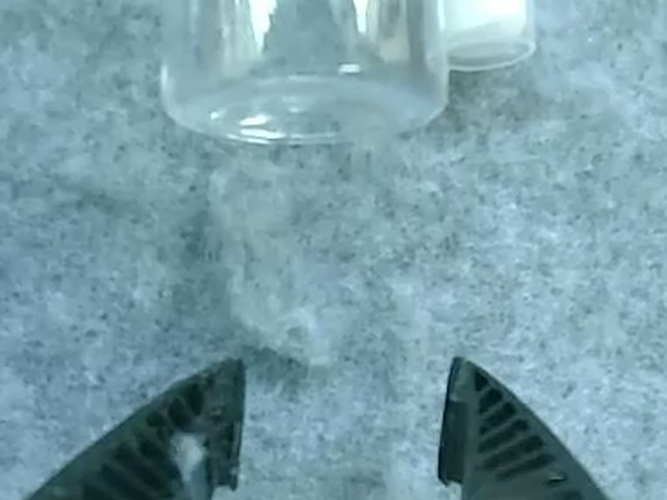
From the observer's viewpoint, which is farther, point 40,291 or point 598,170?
point 598,170

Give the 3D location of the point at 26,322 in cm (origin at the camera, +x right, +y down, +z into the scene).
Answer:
(-4.9, 1.2, 12.4)

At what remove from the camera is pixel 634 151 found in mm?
146

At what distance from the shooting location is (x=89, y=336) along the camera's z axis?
12.5 centimetres

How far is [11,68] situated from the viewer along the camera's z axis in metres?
0.125

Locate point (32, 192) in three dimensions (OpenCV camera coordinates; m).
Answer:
(-0.049, -0.009, 0.125)

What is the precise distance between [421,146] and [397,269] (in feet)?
0.073

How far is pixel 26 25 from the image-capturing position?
0.126 meters

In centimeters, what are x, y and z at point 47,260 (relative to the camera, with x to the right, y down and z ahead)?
(-4.6, 0.2, 12.5)

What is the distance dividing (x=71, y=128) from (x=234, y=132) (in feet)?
0.087

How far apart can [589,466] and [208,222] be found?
0.264ft

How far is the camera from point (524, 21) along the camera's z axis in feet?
0.419

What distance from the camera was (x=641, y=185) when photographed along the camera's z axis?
0.480 ft

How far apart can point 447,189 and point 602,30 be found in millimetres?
43

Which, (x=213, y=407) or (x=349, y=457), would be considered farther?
(x=349, y=457)

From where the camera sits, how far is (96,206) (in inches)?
4.99

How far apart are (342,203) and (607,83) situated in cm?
5.5

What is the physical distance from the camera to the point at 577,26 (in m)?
0.146

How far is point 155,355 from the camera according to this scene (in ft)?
0.417

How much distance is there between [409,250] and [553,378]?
0.035 m
